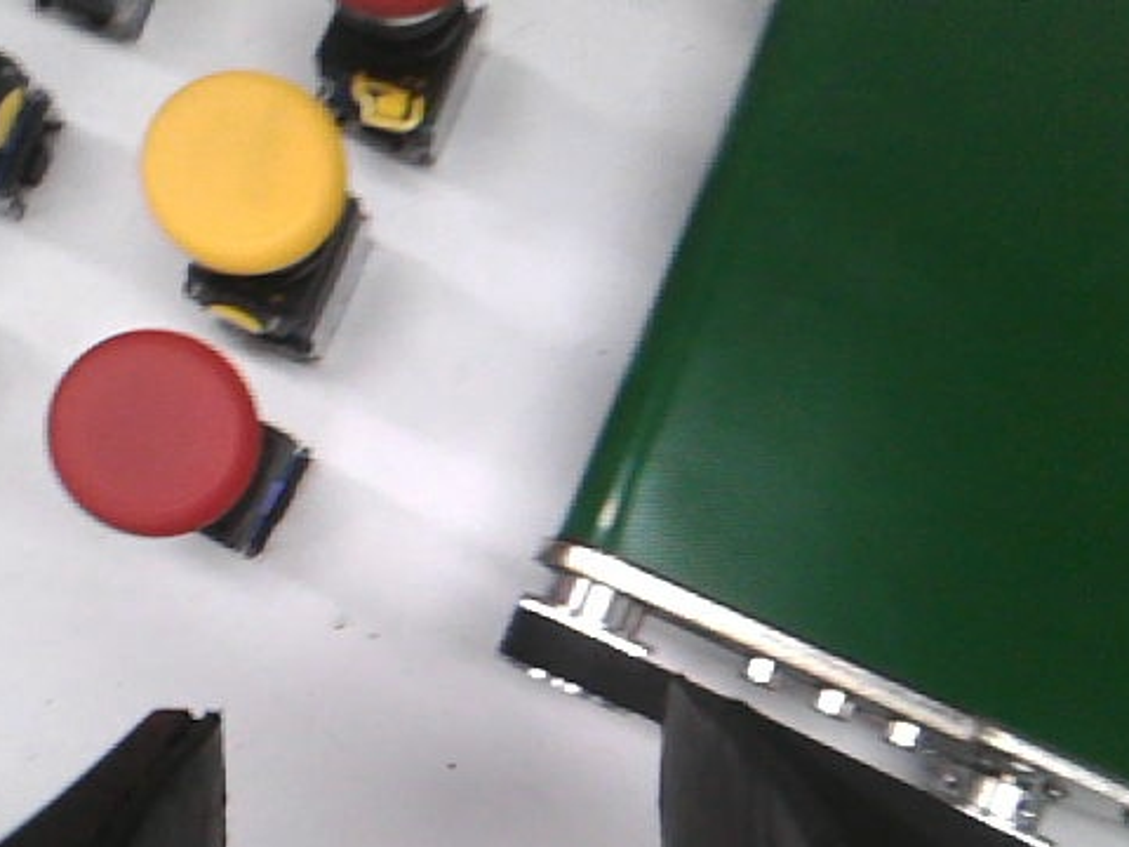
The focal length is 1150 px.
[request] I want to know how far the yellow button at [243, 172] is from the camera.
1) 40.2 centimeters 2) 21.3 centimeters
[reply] 2
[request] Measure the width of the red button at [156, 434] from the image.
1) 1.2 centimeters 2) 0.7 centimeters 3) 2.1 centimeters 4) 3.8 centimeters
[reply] 4
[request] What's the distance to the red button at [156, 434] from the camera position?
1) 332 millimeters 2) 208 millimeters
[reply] 2
